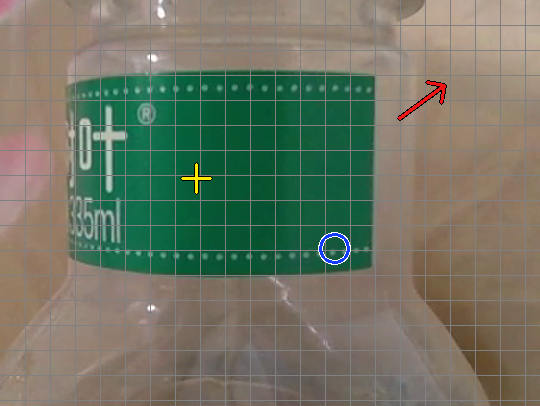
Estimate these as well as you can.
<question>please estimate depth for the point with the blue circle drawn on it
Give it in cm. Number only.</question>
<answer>8.3</answer>
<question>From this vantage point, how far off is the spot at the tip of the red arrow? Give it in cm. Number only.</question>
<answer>20.3</answer>
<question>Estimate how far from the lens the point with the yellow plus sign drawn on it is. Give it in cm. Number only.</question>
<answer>7.9</answer>
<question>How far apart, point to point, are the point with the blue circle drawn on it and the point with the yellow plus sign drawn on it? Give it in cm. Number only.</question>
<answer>1.9</answer>
